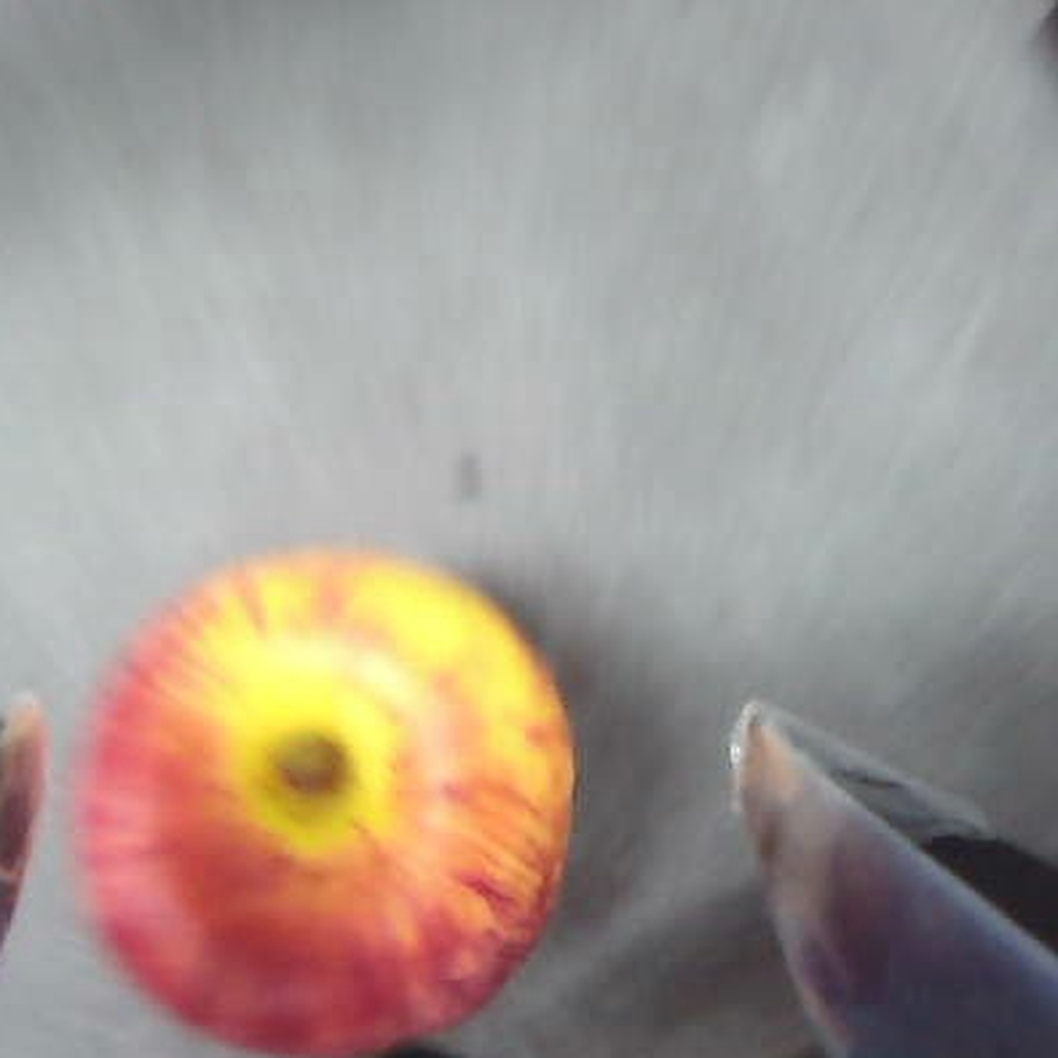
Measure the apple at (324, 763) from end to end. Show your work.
Physical size ~ 6.6 cm
Edges: (324, 550), (324, 1056)
Apparent size = 1056 - 550 = 506 px
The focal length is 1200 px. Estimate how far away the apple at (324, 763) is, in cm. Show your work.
Distance from the camera = focal length * physical size / apparent size = 1200 * 6.6 / 506 = 15.7 cm
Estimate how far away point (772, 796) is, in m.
0.123
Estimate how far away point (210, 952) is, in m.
0.149
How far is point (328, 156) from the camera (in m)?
0.246
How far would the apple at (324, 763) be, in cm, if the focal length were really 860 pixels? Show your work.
Distance from the camera = focal length * physical size / apparent size = 860 * 6.6 / 506 = 11.2 cm
